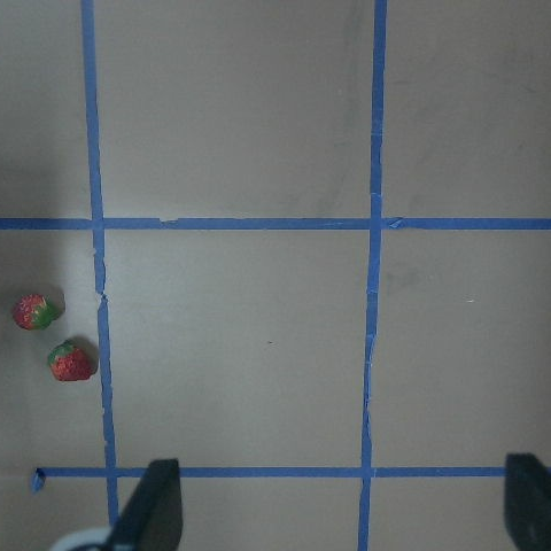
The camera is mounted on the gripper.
- how much further does the gripper need to advance to be level with the strawberry located at (33, 312)
Tell me briefly.
- Around 0.291 m forward.
- Tell me the sideways distance I'd have to cover to line up with the strawberry located at (33, 312). Tell me briefly.
- 0.241 m left, roughly.
